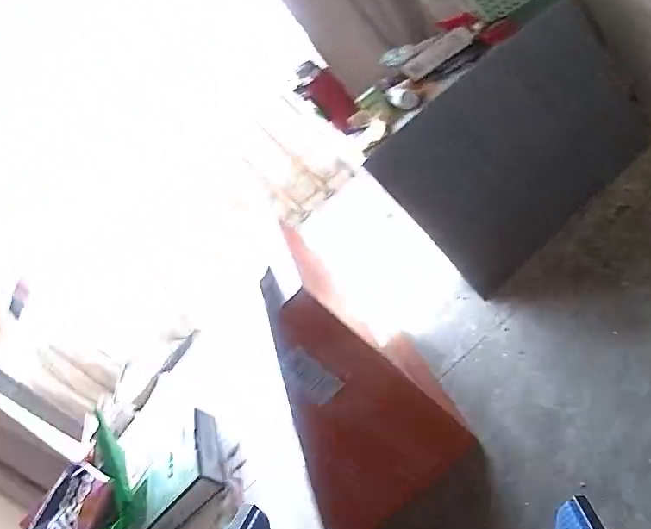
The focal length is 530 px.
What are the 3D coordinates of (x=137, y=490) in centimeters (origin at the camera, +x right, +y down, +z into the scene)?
(-17.9, 19.6, 43.5)

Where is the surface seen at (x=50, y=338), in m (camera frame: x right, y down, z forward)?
(-1.407, 0.297, 2.430)

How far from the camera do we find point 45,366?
2478 millimetres

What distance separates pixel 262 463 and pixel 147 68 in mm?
2096

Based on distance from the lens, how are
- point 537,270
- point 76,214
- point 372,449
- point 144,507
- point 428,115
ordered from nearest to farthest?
point 144,507 < point 372,449 < point 428,115 < point 537,270 < point 76,214

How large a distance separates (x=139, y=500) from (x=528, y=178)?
903 millimetres

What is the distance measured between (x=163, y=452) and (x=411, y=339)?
838mm

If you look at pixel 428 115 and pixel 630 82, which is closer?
pixel 428 115

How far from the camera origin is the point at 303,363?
0.732 metres

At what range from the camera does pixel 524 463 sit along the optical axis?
2.432 ft

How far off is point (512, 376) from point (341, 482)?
359 millimetres

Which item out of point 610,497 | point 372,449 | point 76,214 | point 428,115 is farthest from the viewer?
point 76,214

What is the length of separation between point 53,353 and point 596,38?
8.593 feet

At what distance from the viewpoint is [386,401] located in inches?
30.75

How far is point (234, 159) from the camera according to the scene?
2285mm

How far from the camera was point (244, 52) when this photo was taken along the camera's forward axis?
2.103 metres

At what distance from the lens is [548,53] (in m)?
0.920

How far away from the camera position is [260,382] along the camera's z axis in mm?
458

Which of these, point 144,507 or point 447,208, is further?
point 447,208

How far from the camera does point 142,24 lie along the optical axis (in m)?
1.994

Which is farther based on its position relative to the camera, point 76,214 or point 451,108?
point 76,214

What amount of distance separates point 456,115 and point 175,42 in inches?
61.49

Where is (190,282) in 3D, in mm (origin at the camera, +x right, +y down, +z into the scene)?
(-639, 65, 2461)
